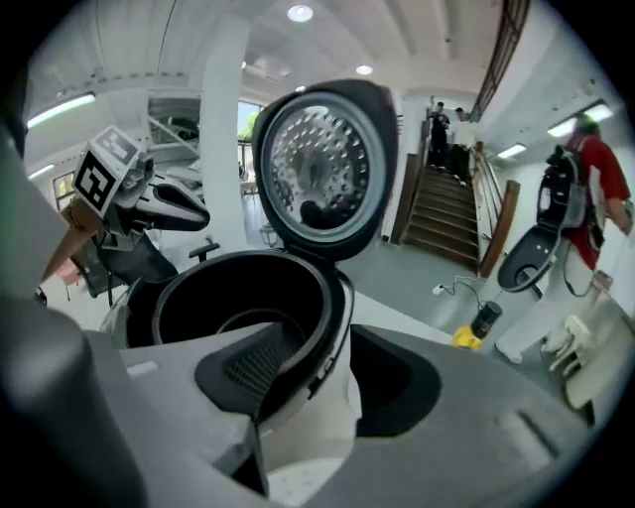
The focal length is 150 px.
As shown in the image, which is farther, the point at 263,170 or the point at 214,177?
the point at 214,177

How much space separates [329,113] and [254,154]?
170mm

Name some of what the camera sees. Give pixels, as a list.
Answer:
- pot [228,298]

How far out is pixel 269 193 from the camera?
286 mm

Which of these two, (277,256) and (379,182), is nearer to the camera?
(379,182)

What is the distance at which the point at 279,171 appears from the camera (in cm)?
25.3

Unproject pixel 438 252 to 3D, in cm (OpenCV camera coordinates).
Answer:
(178.5, 4.5, 180.7)

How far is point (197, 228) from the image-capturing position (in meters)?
0.17

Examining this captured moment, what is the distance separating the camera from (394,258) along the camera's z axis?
5.663ft

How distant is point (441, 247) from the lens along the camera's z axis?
5.794 feet

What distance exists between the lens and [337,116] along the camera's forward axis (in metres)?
0.15

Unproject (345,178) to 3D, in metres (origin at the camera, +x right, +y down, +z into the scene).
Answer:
(0.042, -0.096, 0.187)

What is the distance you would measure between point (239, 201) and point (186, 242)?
690 mm

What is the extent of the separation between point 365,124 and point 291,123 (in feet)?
0.40

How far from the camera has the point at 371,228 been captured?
18.6 cm

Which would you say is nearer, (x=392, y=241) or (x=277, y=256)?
(x=277, y=256)

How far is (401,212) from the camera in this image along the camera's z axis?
6.229 ft

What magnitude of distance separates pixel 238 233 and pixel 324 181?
1189mm
